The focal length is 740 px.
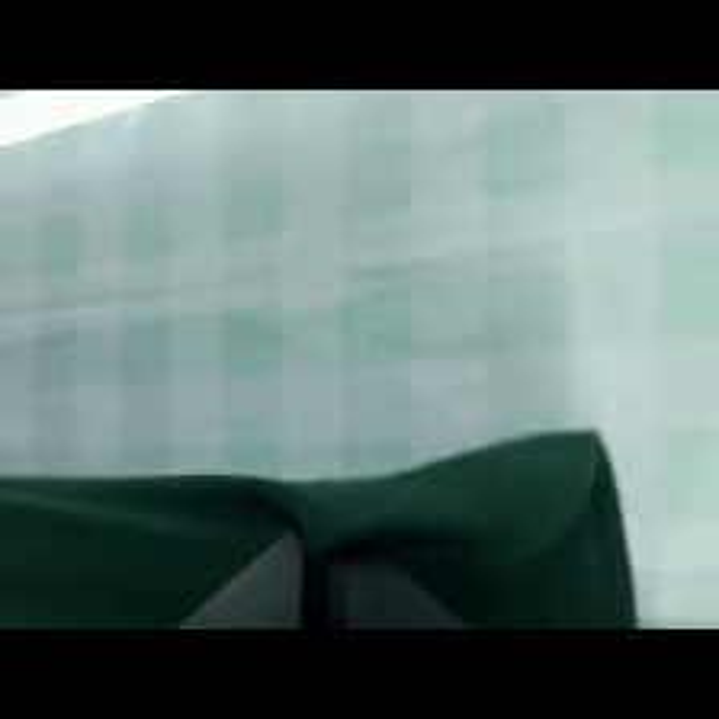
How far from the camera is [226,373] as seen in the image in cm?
43.8

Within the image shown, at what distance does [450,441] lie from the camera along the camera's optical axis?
0.376 metres

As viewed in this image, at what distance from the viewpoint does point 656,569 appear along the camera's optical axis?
32.9 centimetres

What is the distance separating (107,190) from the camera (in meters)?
0.488

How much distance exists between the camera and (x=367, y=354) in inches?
15.69

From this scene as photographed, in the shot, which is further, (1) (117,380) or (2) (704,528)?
(1) (117,380)

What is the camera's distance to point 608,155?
35.4 centimetres

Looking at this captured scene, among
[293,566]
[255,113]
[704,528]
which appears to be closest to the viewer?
[293,566]

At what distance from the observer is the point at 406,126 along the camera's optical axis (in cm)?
40.0

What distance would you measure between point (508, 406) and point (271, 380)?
136 mm

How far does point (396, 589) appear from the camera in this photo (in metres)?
0.149

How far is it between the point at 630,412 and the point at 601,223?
92mm

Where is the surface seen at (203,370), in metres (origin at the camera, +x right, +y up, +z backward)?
(-0.066, 0.017, -0.445)

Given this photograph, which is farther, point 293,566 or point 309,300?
point 309,300

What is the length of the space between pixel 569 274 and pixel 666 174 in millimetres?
60

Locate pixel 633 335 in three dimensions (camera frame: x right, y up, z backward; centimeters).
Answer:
(14.9, 3.0, -34.2)

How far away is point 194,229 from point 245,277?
0.051 meters

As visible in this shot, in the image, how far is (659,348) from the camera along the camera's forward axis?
0.337 meters

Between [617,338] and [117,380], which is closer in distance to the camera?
[617,338]

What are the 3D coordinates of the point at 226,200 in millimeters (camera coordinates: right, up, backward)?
(-52, 121, -448)

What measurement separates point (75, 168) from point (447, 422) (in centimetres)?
31.2

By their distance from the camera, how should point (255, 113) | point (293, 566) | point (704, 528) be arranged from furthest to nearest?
point (255, 113)
point (704, 528)
point (293, 566)

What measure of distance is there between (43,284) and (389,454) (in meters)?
0.278
